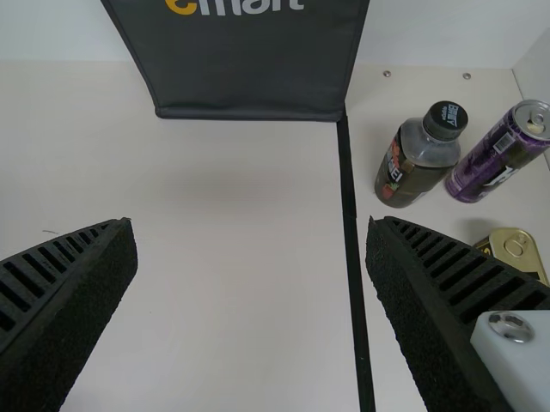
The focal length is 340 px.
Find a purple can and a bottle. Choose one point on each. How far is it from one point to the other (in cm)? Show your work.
Purple can: at (520, 136), depth ≈ 36.1 cm
Bottle: at (423, 154), depth ≈ 37.0 cm
Offset in the image plane ≈ 10.4 cm
Depth offset = 37.0 - 36.1 = 0.9 cm
Total distance = sqrt(offset in the image plane^2 + depth offset^2) = sqrt(10.4^2 + 0.9^2) = 10.4 cm
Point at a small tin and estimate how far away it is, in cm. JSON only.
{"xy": [510, 245], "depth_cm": 41.3}
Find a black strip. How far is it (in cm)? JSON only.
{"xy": [346, 172], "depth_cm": 50.7}
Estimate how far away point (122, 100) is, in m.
0.559
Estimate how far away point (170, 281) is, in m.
0.434
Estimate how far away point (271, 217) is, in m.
0.474
